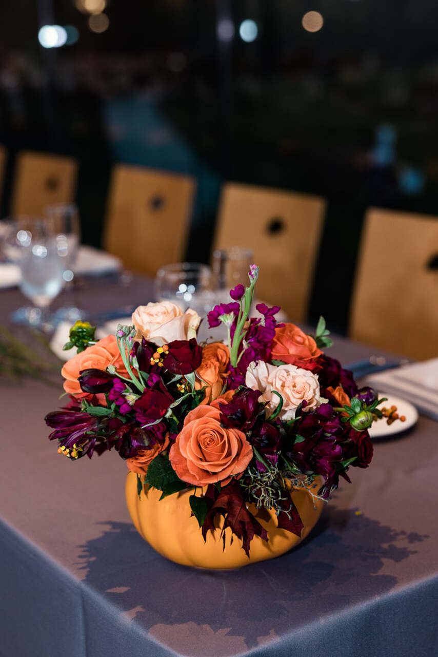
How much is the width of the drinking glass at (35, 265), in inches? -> ~3.6 inches
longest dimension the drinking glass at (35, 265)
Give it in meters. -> ~0.196 meters
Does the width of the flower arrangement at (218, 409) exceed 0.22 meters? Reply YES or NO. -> YES
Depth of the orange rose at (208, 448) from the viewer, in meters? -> ~1.175 meters
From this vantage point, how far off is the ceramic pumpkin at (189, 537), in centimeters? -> ~126.7 centimeters
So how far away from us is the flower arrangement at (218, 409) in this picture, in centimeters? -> ~120.5 centimeters
